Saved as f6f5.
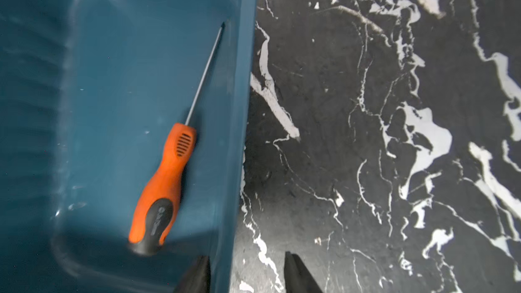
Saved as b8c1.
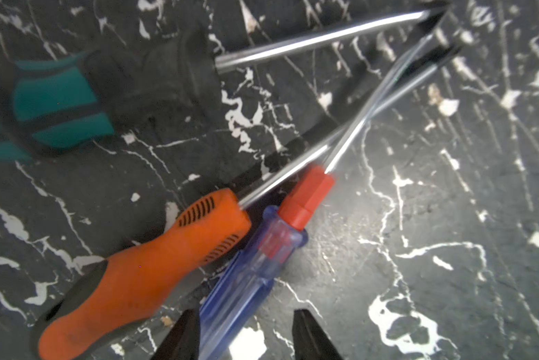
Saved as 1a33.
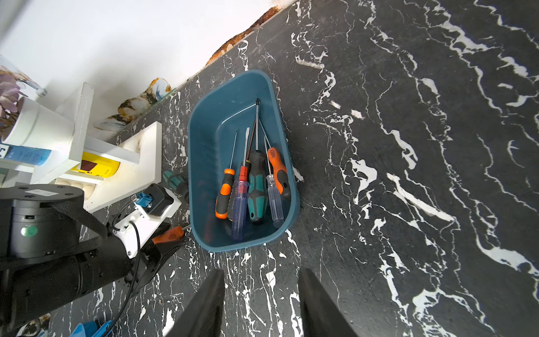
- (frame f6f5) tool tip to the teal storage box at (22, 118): 18.3 centimetres
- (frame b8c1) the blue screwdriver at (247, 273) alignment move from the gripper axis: left: 0.0 centimetres, up: 1.9 centimetres
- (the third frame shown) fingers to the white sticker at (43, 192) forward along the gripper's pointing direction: 11.4 centimetres
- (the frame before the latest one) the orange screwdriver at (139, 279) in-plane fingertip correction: left: 4.1 centimetres, up: 2.2 centimetres
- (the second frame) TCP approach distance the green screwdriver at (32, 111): 1.1 centimetres
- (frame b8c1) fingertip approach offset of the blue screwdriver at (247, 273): 0.7 centimetres
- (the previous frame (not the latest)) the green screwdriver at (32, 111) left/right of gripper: left
